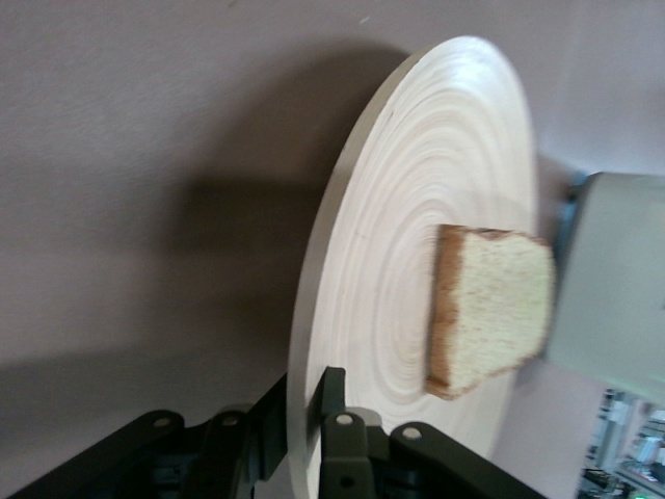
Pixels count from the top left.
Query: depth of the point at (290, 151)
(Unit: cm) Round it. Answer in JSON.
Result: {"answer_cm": 18}
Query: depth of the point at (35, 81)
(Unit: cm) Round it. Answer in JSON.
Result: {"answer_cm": 12}
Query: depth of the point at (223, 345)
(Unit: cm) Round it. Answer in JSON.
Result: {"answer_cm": 18}
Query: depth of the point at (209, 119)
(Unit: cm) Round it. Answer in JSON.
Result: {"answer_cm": 15}
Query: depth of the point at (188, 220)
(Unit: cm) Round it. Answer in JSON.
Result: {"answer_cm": 16}
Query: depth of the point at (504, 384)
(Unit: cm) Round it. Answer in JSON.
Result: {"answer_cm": 35}
